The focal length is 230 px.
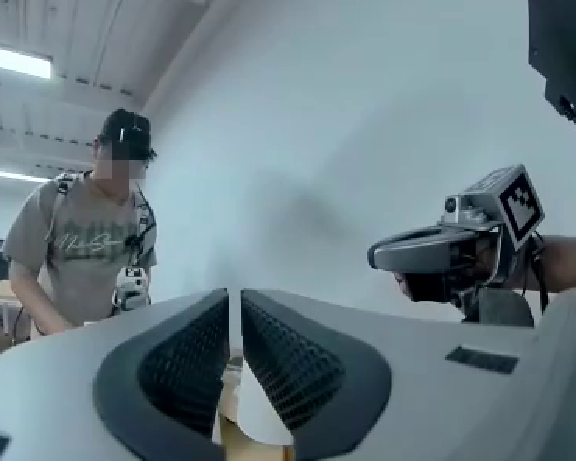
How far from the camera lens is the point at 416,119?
0.525 m

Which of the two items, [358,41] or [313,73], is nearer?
[358,41]

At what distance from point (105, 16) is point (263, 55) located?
5.123ft

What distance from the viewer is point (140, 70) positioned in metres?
1.683

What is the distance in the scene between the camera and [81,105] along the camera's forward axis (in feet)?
5.194

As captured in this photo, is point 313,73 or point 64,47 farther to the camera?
point 64,47

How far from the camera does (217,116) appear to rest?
1105 millimetres

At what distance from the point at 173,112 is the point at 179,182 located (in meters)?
0.674

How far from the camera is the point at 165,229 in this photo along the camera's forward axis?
1.497 m

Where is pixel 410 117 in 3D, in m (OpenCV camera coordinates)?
(0.320, -0.265, 0.533)

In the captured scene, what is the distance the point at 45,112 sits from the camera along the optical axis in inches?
67.99

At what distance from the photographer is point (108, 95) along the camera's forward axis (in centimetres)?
178.7

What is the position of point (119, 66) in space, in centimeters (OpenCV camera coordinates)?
(-162.0, -155.9, 152.7)

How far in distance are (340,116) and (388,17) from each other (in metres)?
0.349

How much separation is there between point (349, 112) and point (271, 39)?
59.2 cm

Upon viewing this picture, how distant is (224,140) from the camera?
1.050 m

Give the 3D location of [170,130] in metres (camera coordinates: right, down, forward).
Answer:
(-0.907, -0.765, 1.553)

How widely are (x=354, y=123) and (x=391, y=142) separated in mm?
128

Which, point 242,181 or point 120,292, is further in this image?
point 242,181

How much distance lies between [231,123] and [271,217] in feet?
1.756

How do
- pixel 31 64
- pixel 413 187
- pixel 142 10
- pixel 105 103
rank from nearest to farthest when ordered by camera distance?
pixel 413 187, pixel 31 64, pixel 142 10, pixel 105 103

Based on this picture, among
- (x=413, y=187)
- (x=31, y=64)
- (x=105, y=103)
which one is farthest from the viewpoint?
(x=105, y=103)

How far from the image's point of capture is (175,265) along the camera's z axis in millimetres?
1365
